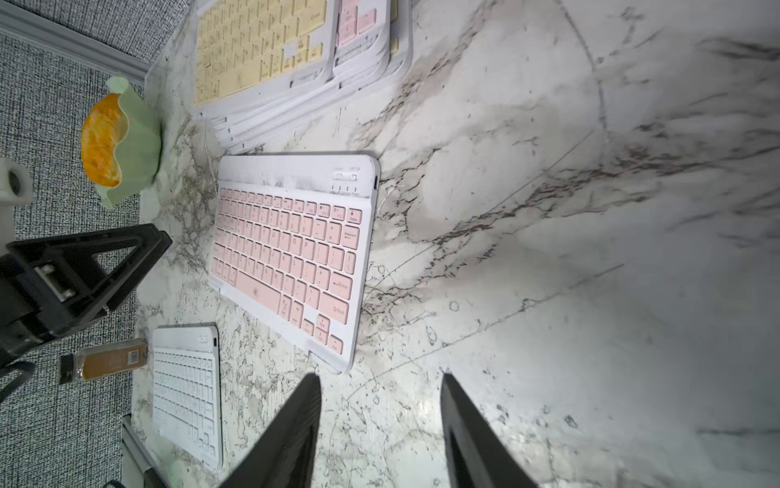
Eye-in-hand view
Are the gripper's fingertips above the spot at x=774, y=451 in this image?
yes
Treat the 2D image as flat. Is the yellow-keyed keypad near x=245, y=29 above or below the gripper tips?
above
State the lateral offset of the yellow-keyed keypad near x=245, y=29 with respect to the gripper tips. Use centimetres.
13.0 cm to the left
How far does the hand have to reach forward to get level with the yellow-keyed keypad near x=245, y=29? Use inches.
9.7 in
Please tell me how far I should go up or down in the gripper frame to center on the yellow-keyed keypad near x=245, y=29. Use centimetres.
13.6 cm up
